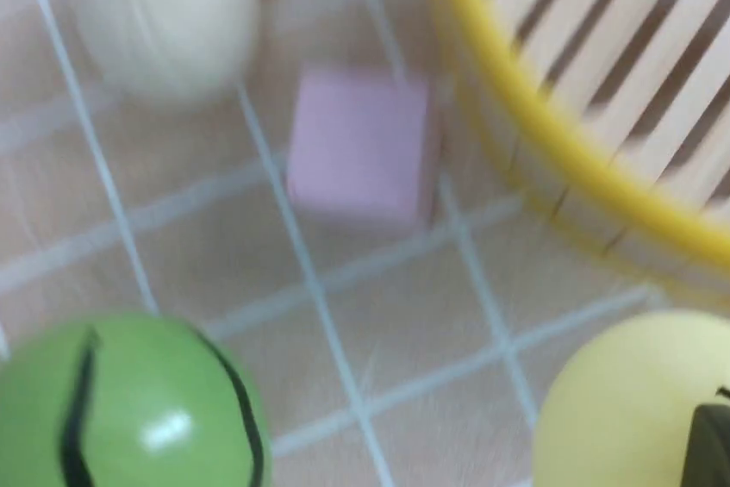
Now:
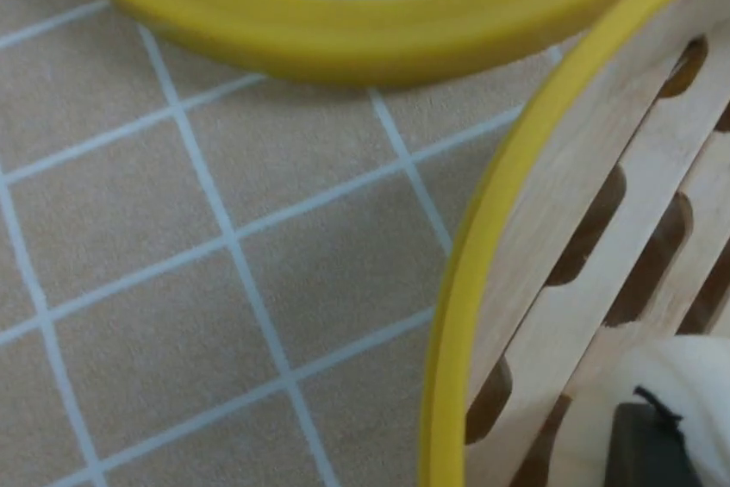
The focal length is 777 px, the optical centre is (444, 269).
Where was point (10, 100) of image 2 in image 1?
out of view
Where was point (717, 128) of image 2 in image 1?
out of view
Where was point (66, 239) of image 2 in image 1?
out of view
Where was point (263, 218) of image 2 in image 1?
out of view
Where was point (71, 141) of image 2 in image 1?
out of view
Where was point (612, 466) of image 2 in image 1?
on the gripper
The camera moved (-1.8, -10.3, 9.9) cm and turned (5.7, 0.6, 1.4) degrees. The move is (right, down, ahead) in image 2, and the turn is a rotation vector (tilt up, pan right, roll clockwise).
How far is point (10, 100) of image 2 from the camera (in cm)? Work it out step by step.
Same point in image 1: out of view, so can't triangulate
Depth by eye: about 21.0 cm
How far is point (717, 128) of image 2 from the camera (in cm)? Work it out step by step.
Same point in image 1: out of view, so can't triangulate
Depth by eye: about 17.6 cm
